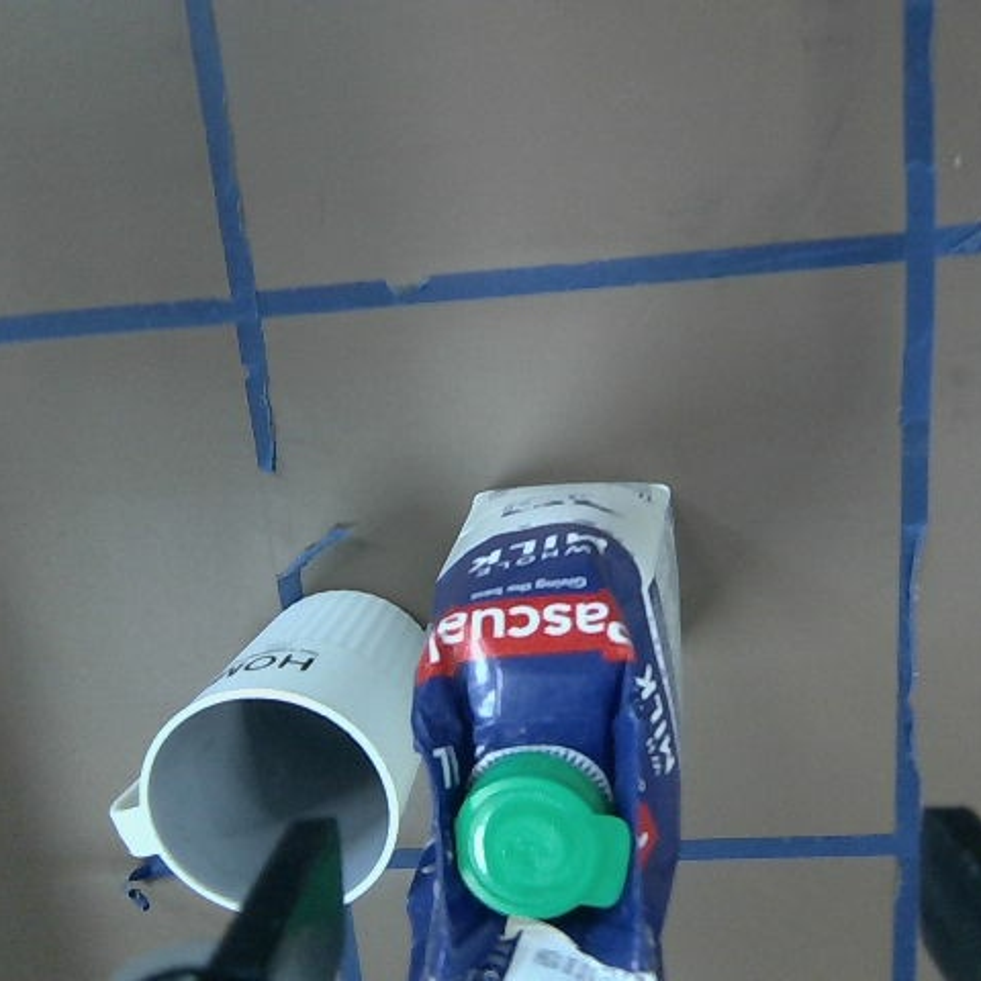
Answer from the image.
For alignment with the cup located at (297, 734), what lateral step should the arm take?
left: 11.8 cm
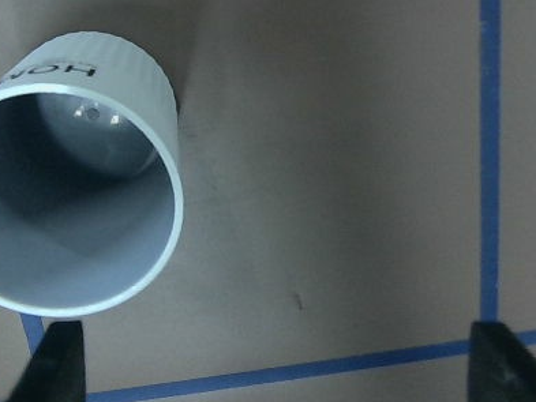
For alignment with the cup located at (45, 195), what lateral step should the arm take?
left: 9.3 cm
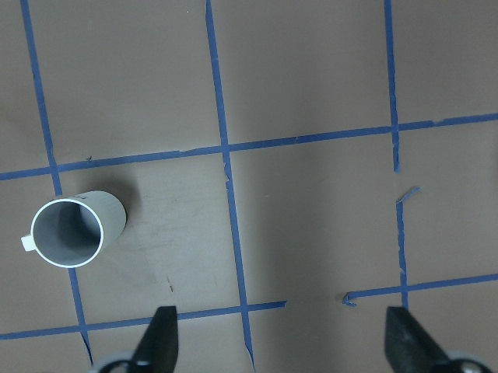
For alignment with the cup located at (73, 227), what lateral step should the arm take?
left: 26.5 cm
